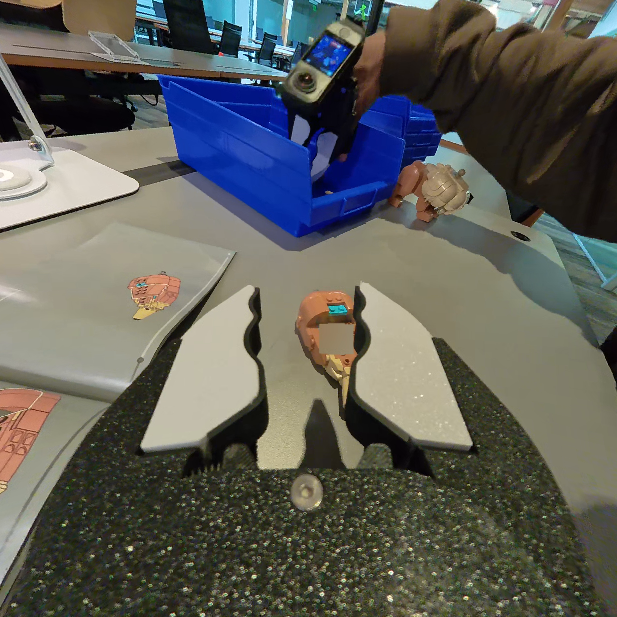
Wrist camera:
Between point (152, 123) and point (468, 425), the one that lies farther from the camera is point (152, 123).
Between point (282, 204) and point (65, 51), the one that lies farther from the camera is point (65, 51).
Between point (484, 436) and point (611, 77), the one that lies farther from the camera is point (611, 77).
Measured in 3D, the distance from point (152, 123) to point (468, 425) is 406.0cm.
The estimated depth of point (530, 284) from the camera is 37.2cm.
